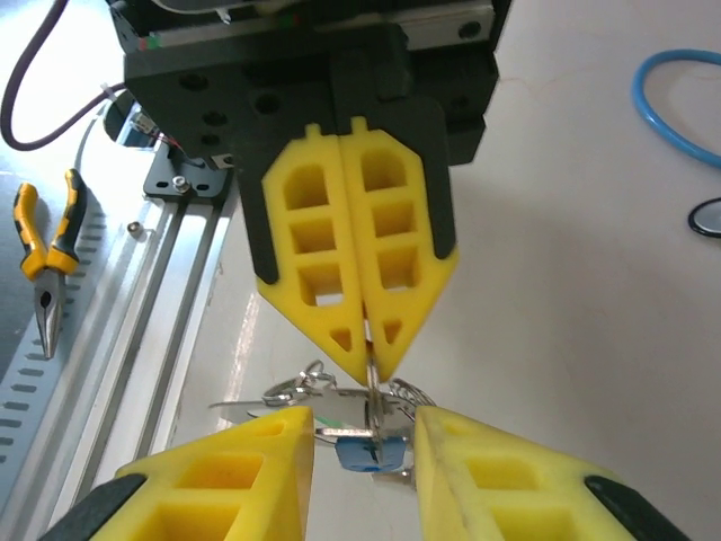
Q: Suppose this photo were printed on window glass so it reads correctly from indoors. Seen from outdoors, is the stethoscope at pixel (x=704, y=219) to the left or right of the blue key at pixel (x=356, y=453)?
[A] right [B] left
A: B
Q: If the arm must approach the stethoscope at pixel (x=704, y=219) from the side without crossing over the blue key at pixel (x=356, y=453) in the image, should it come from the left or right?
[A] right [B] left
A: A
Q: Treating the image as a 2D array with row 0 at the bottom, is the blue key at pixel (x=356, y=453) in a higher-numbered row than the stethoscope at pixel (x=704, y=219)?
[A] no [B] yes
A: A
